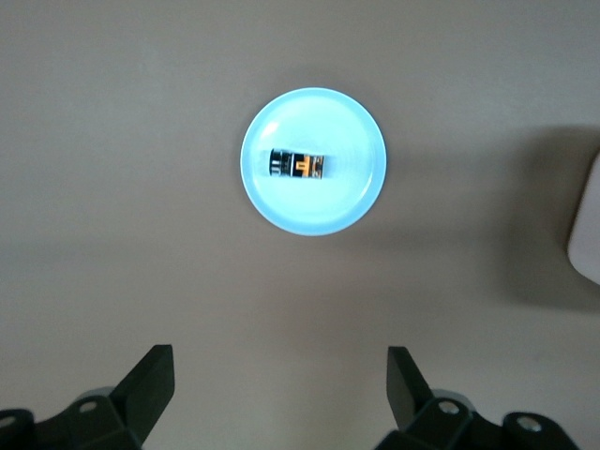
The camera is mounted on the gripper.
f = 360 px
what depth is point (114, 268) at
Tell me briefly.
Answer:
Relative to the camera, point (114, 268) sits at a depth of 0.516 meters.
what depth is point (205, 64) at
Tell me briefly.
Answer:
Relative to the camera, point (205, 64) sits at a depth of 0.451 meters.
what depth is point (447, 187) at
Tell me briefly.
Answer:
Relative to the camera, point (447, 187) sits at a depth of 0.489 meters.
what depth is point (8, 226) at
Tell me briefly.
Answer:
Relative to the camera, point (8, 226) sits at a depth of 0.501 meters.
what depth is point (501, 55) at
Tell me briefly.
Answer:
Relative to the camera, point (501, 55) sits at a depth of 0.449 meters.
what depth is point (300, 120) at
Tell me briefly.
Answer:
Relative to the camera, point (300, 120) sits at a depth of 0.459 meters.
